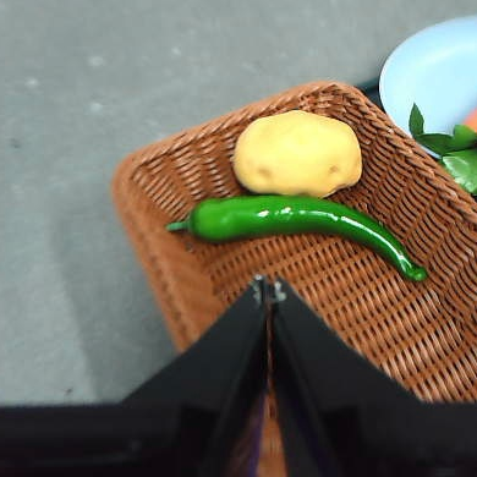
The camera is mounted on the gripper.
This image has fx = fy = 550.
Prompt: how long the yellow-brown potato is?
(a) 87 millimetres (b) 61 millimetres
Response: (a)

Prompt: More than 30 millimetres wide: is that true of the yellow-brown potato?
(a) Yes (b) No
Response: (a)

